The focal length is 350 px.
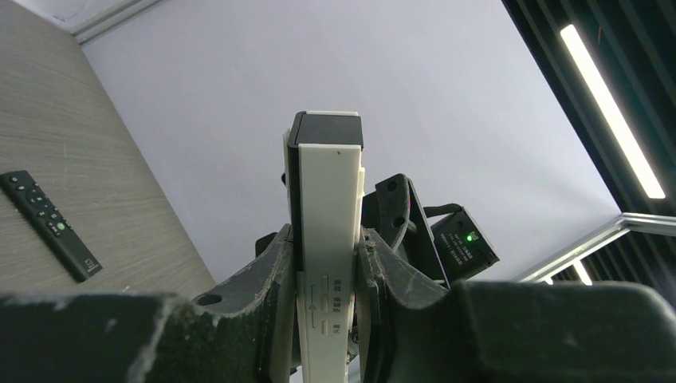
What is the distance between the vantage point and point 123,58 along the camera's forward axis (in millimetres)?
800

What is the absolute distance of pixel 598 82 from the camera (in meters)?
2.065

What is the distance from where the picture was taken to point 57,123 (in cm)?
54.4

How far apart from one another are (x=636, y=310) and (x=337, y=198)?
0.079 meters

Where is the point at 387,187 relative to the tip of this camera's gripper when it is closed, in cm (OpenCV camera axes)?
(3.7, -2.2, 8.6)

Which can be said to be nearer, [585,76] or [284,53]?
[284,53]

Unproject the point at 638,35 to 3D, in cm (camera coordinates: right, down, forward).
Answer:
(157.5, -82.4, 179.0)

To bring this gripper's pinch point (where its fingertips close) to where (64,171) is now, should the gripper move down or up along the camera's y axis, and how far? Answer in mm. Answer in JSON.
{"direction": "up", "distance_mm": 50}

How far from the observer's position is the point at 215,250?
0.802 m

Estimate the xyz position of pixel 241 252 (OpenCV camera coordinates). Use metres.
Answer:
(-0.227, 0.140, 0.805)

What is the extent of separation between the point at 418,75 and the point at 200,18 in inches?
21.14

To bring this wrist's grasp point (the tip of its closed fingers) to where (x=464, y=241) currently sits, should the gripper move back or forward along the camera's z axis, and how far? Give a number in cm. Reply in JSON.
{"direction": "forward", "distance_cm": 13.8}

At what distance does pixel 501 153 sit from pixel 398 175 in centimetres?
70.4

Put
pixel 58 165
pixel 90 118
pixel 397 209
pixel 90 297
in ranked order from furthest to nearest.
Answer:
pixel 90 118
pixel 58 165
pixel 397 209
pixel 90 297

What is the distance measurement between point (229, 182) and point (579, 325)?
32.38 inches

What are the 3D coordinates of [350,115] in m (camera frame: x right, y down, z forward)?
(0.004, -0.025, 0.114)

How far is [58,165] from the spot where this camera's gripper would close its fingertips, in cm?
53.2

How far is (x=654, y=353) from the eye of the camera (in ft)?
0.100

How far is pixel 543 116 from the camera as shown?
2.756 ft

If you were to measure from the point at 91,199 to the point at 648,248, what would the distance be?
327.0cm

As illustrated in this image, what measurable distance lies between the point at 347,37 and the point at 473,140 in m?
0.393

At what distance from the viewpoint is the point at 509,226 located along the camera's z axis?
0.835m

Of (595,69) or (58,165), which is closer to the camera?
(58,165)

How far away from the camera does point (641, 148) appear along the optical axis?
6.734 feet

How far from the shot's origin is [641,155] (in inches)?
81.01

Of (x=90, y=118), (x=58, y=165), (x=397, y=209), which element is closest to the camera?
(x=397, y=209)
